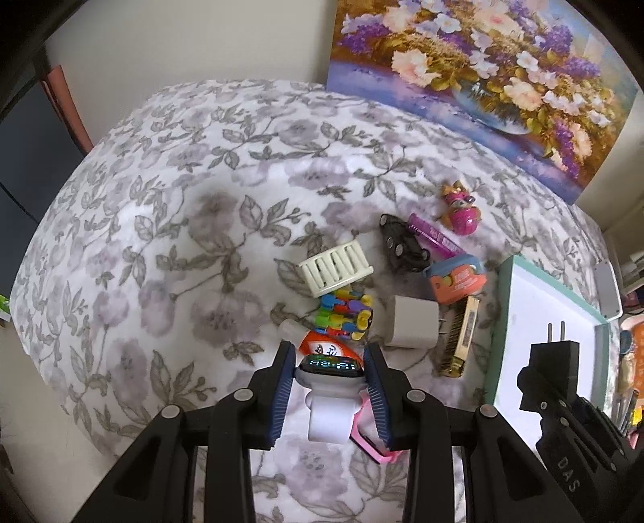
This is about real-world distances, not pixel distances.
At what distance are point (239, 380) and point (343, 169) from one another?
0.26 metres

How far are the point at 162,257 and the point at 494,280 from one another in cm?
37.4

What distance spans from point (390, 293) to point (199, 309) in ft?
0.59

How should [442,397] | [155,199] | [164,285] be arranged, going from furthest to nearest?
[155,199], [164,285], [442,397]

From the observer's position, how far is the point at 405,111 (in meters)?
0.35

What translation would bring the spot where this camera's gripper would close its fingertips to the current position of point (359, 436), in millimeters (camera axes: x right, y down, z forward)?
(26, 83, 33)

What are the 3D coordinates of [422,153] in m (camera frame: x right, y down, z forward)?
(0.139, -0.188, 0.305)

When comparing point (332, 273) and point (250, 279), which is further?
point (250, 279)

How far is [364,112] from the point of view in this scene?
34.0 cm

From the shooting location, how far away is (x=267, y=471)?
0.16 meters

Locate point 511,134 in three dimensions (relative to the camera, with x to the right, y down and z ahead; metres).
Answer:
(0.340, -0.273, 0.295)

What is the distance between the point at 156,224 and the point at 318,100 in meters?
0.33

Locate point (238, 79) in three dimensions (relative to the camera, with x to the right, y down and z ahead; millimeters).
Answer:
(-196, -455, 388)

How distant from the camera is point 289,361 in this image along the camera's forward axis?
0.347ft

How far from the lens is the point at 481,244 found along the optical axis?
10.05 inches

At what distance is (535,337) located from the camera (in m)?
0.21

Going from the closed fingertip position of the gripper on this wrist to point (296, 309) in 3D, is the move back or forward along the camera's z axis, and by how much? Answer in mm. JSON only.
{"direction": "forward", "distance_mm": 86}

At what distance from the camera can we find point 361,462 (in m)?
0.17

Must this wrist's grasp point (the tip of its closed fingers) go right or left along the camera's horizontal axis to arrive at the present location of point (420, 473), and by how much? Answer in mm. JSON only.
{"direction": "right", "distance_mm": 23}

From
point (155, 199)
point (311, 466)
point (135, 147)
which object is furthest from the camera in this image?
point (135, 147)

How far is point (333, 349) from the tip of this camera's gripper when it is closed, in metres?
0.06

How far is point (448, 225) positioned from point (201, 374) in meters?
0.30

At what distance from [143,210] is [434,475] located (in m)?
0.36

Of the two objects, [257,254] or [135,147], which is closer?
[257,254]

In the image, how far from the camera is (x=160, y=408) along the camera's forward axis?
0.560 ft

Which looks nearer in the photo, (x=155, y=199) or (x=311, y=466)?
(x=311, y=466)

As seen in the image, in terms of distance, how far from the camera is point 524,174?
33.0cm
